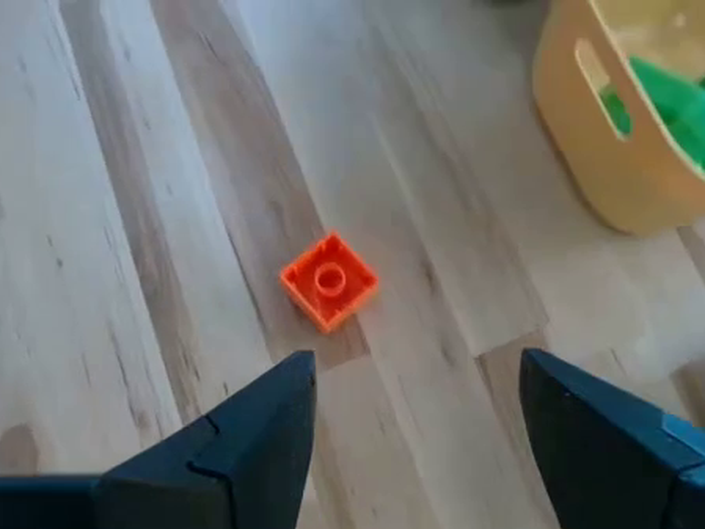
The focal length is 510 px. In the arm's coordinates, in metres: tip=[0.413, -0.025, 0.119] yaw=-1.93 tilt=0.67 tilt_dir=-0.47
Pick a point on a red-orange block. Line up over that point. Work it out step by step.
Red-orange block: at (328, 281)
Going straight down, the gripper lands at: (374, 410)
Error right in the picture ≈ -0.022 m
Error up in the picture ≈ 0.054 m
Picture right, in the arm's axes = (cos(yaw), sin(yaw)) = (cos(-1.93), sin(-1.93)) = (-0.352, -0.936)
Picture up, in the arm's axes = (-sin(yaw), cos(yaw)) = (0.936, -0.352)
Move = error right · picture right + error up · picture up = -0.022 · (-0.352, -0.936) + 0.054 · (0.936, -0.352) = (0.058, 0.002) m
Target = tip + move = (0.413, -0.025) + (0.058, 0.002) = (0.471, -0.023) m
Distance to move = √(0.058² + 0.002²) = 0.058 m
Lined up already (within 0.02 m)? 0.058 ≥ 0.02, so no
